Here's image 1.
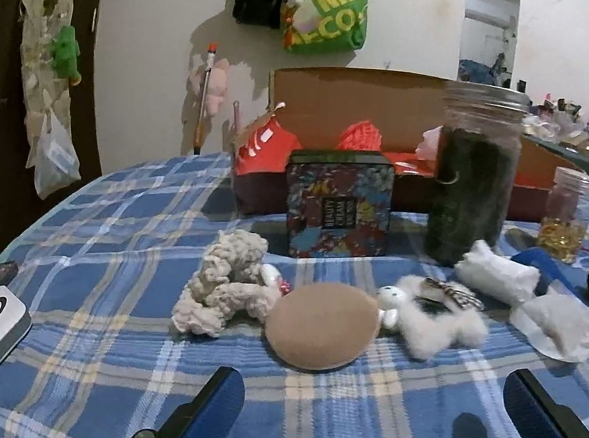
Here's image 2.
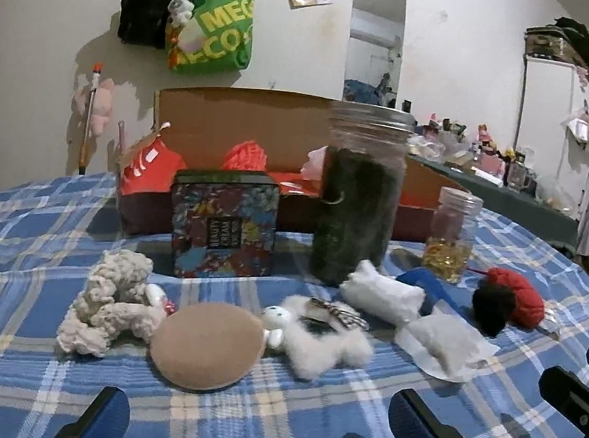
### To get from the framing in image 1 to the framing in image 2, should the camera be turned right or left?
right

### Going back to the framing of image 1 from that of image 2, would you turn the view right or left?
left

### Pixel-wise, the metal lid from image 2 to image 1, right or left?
right

